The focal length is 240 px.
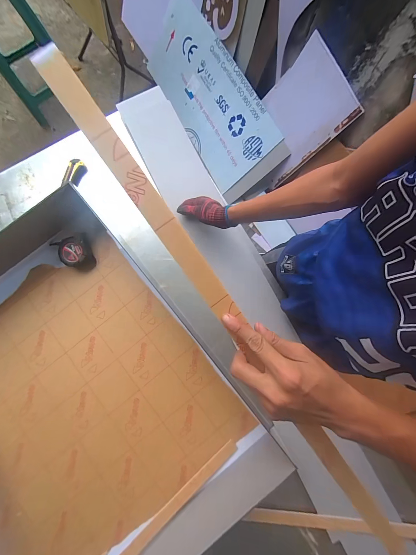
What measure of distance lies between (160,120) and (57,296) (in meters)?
0.666

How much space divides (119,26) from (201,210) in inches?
66.64

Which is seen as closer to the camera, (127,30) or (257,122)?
(257,122)

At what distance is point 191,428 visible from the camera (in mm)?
617

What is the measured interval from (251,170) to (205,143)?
331mm

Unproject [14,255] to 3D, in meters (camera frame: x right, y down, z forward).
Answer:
(-0.499, -0.060, 0.593)

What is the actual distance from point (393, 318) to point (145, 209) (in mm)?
299

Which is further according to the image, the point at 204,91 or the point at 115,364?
the point at 204,91

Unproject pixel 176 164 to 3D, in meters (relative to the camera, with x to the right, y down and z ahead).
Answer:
(-0.138, -0.484, 0.995)

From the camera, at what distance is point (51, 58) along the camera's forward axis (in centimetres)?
19.4

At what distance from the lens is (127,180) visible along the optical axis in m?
0.226

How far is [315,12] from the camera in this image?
805 millimetres

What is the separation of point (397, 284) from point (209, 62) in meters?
1.495

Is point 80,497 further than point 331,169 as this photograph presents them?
Yes

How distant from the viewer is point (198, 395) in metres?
0.628

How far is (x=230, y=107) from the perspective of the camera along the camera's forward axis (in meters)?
1.252

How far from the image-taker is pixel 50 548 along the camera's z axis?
1.848 ft

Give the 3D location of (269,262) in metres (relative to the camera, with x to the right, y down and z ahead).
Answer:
(0.174, -0.048, 0.697)

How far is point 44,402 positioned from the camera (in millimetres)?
606

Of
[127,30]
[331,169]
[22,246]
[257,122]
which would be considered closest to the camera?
[331,169]

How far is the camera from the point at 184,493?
59.1cm

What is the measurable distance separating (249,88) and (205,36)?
1.169ft

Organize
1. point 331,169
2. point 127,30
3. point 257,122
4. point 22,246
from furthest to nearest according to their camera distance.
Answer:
point 127,30, point 257,122, point 22,246, point 331,169
